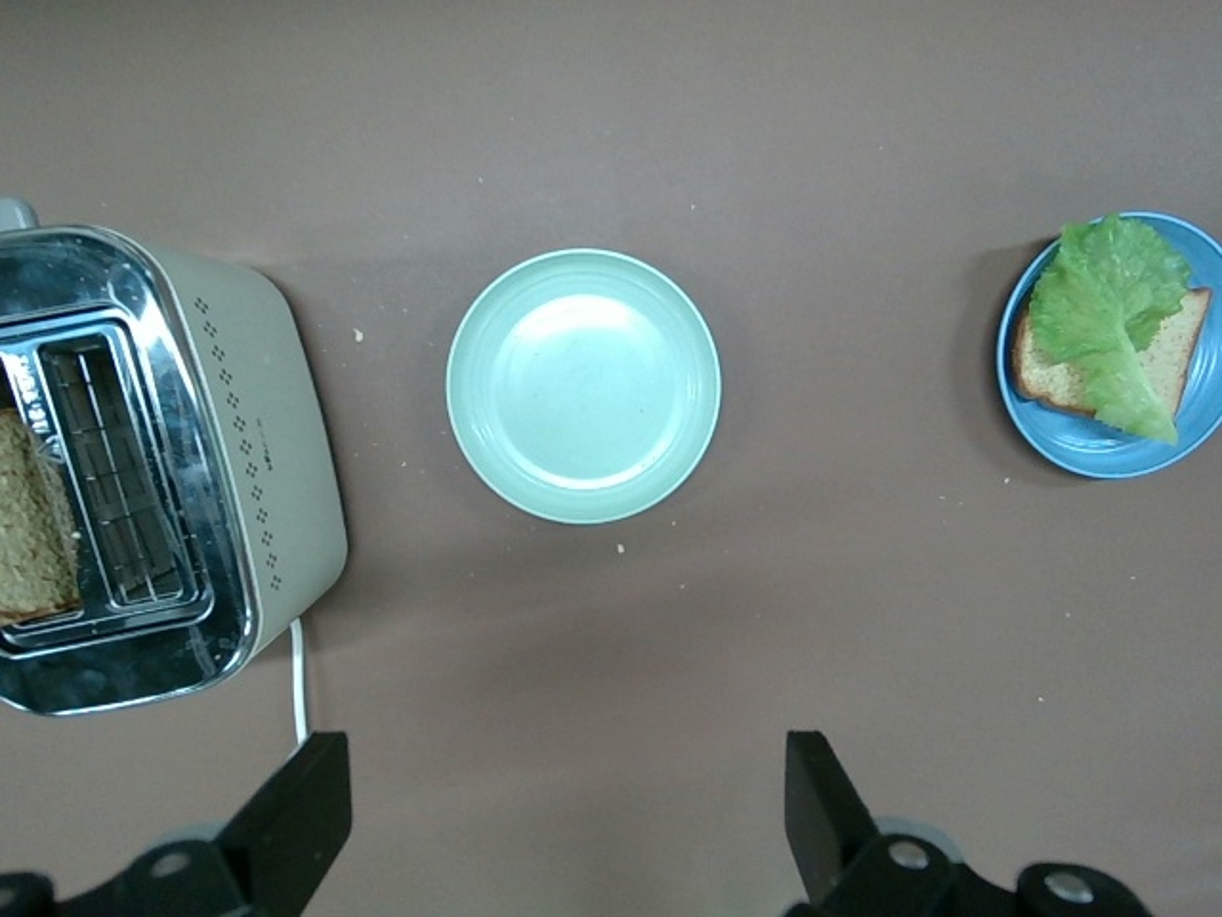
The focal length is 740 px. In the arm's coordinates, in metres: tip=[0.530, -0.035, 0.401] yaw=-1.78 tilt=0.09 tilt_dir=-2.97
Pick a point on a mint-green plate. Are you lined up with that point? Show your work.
Mint-green plate: pixel (583, 373)
Where the gripper would land: (585, 458)
Gap right in the image ≈ 0.000 m
Gap up in the image ≈ 0.064 m
Image right, in the arm's axes = (cos(yaw), sin(yaw)) = (cos(-1.78), sin(-1.78)) = (-0.208, -0.978)
Image up, in the arm's axes = (-sin(yaw), cos(yaw)) = (0.978, -0.208)
Move = gap right * image right + gap up * image up = 0.000 * (-0.208, -0.978) + 0.064 * (0.978, -0.208) = (0.063, -0.013) m
Goal = tip + move = (0.530, -0.035) + (0.063, -0.013) = (0.593, -0.048) m
Length of the move = sqrt(0.063^2 + (-0.013)^2) = 0.064 m
Lined up (within 0.02 m)? 0.064 >= 0.02, so no
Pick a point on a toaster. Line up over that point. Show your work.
Toaster: pixel (159, 383)
Where the gripper would land: (585, 458)
Gap right in the image ≈ -0.210 m
Gap up in the image ≈ 0.073 m
Image right, in the arm's axes = (cos(yaw), sin(yaw)) = (cos(-1.78), sin(-1.78)) = (-0.208, -0.978)
Image up, in the arm's axes = (-sin(yaw), cos(yaw)) = (0.978, -0.208)
Move = gap right * image right + gap up * image up = -0.210 * (-0.208, -0.978) + 0.073 * (0.978, -0.208) = (0.115, 0.190) m
Goal = tip + move = (0.530, -0.035) + (0.115, 0.190) = (0.645, 0.155) m
Length of the move = sqrt(0.115^2 + 0.190^2) = 0.222 m
Lined up before moving (within 0.02 m)? 0.222 >= 0.02, so no
